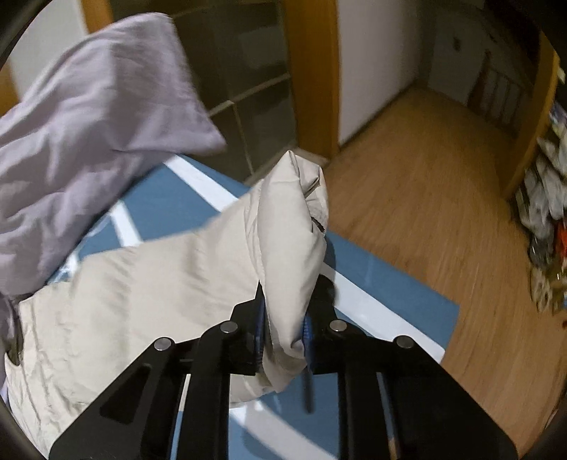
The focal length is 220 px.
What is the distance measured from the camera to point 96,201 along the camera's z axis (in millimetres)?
267

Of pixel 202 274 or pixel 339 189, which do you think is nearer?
pixel 202 274

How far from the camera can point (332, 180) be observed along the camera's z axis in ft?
4.259

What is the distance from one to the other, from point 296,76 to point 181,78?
1002mm

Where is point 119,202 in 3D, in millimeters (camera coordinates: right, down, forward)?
(-296, -49, 313)

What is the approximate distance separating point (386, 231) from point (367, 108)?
1105 millimetres

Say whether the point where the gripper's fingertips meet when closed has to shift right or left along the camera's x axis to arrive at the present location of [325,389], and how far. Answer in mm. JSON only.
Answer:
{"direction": "right", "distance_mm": 38}

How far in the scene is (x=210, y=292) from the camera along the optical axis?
20.3 centimetres

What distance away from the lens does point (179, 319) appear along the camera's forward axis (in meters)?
0.185

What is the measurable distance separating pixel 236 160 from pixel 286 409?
1180 mm

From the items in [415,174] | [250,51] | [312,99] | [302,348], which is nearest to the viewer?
[302,348]

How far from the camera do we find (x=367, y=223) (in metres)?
1.085

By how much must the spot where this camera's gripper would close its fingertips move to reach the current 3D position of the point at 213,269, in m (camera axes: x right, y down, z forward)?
(-0.074, 0.005, 0.087)

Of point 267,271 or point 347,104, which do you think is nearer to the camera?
point 267,271

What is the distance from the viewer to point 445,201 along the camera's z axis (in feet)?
3.707

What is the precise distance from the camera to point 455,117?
193.4 cm

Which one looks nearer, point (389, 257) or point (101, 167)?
point (101, 167)

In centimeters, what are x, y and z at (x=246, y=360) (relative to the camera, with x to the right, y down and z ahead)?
(-1.3, 4.5, 6.5)

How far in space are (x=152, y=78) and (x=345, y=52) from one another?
1107 millimetres

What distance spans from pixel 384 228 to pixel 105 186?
3.746 ft

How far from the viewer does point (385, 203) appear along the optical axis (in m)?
1.151

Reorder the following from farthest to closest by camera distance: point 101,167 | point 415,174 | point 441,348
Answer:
point 415,174 → point 101,167 → point 441,348

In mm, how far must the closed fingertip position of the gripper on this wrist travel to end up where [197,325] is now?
111

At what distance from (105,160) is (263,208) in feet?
1.067

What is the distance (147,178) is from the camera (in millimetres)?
368

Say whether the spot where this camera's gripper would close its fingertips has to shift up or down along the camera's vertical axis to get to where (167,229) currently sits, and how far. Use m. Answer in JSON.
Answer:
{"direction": "up", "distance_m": 0.037}

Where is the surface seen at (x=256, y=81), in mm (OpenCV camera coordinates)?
(-141, -794, 964)
